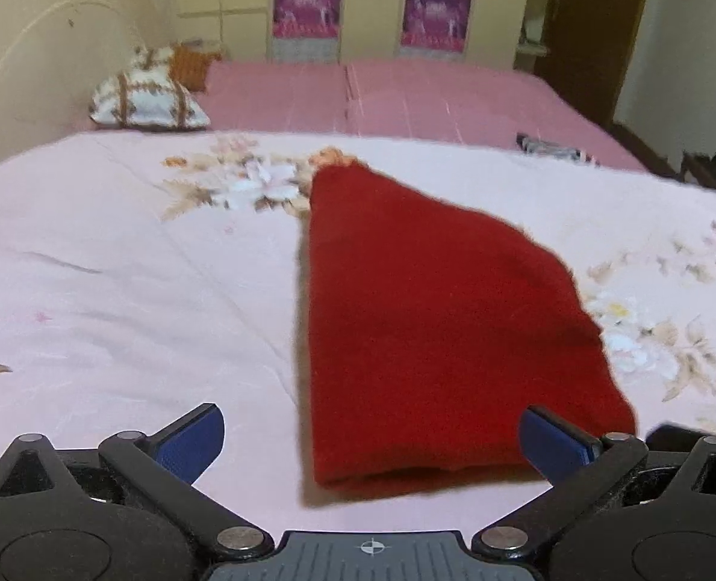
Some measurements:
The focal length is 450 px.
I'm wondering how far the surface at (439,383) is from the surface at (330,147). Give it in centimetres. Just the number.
40.7
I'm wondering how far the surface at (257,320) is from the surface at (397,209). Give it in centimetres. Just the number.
14.8
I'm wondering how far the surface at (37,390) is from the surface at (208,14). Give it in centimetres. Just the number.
255.3
